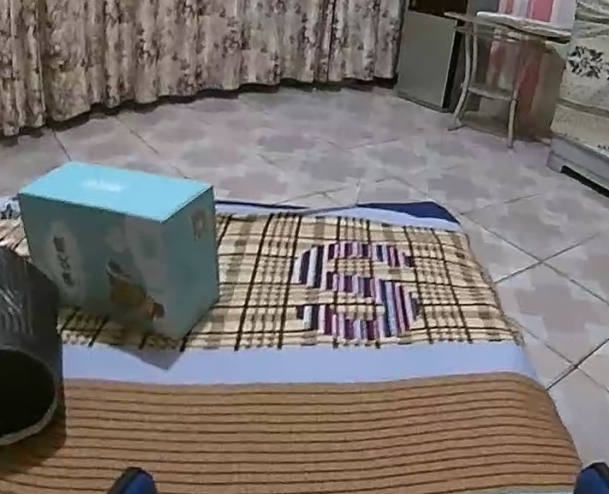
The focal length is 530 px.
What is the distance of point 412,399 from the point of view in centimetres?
23.3

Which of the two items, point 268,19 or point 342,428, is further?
point 268,19

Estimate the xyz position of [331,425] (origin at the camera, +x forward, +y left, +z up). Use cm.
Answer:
(22.0, -1.1, -7.7)

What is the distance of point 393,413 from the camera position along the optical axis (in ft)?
0.741

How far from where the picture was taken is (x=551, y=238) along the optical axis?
147.2cm

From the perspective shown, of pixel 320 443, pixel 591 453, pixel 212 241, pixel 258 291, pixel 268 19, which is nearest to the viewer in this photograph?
pixel 320 443

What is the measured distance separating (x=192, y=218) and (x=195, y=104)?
236.7 centimetres

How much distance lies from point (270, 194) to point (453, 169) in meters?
0.727

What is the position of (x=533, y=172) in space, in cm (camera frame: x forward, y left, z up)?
(197.9, -90.8, 32.0)

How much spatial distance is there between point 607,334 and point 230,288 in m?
1.079

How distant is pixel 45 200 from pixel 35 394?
4.23 inches

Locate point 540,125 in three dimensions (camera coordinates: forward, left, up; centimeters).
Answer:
(233.1, -111.8, 61.7)

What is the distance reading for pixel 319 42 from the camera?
2.688 metres

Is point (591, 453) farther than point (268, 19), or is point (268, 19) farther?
point (268, 19)

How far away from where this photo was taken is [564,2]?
2.203 meters

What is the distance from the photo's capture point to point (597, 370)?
96.4 cm

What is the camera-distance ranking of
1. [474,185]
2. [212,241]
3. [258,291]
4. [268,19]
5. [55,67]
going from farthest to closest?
[268,19] > [55,67] > [474,185] > [258,291] > [212,241]

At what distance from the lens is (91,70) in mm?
2157

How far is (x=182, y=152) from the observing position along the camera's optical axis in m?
1.889

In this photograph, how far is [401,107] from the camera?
8.661 feet

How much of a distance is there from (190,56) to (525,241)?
177.4cm

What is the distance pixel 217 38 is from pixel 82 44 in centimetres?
66.7
